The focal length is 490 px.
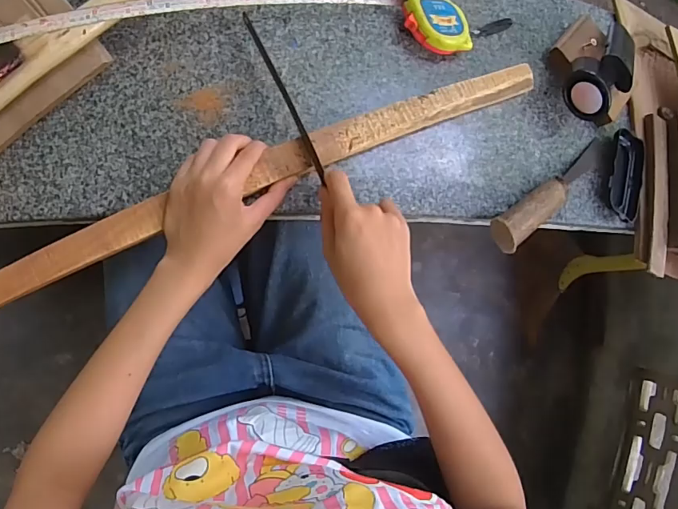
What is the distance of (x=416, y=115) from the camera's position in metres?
0.468

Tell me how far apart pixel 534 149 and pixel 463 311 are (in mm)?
656

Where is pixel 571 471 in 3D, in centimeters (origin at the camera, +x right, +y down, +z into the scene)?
(70.3, 56.6, 118.2)

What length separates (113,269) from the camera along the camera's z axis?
0.533 meters

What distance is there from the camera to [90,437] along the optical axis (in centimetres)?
33.7

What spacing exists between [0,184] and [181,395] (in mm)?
296

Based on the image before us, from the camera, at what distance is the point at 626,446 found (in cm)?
105.6

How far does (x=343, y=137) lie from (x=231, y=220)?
135 mm

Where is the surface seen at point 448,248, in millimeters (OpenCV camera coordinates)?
(257, -17, 1126)

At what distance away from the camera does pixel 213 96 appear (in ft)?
1.500

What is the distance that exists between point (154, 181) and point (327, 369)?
26.3 cm

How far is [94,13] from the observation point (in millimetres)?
382

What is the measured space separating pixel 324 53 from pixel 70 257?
0.325 m

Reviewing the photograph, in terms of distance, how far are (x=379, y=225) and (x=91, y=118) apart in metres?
0.300

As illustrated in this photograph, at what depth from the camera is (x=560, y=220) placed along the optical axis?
1.726 feet

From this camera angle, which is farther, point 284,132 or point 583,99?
point 583,99

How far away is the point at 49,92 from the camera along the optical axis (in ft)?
1.334

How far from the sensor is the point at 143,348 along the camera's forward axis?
1.226 ft

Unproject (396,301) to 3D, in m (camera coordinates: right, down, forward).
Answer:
(0.046, 0.036, 0.389)
